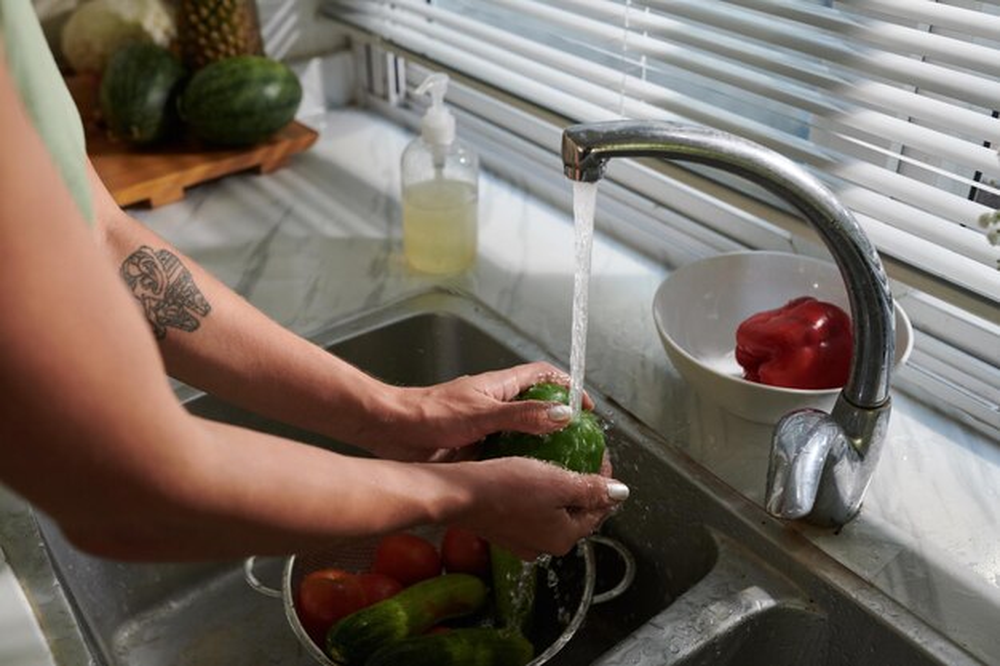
**Between the soap dispenser and the white ceramic bowl, which object is physically bigger? Reply in plain English.**
The bigger one is the white ceramic bowl.

**Would a 0.2 m slot accommodate the red bell pepper widthwise?**
Yes.

**Am I right that the soap dispenser is wider than 0.11 m?**
No.

**How far is the soap dispenser at pixel (440, 190) away from the red tomato at pixel (328, 599)? In meters, please. Reply in plain English.**
0.48 m or so.

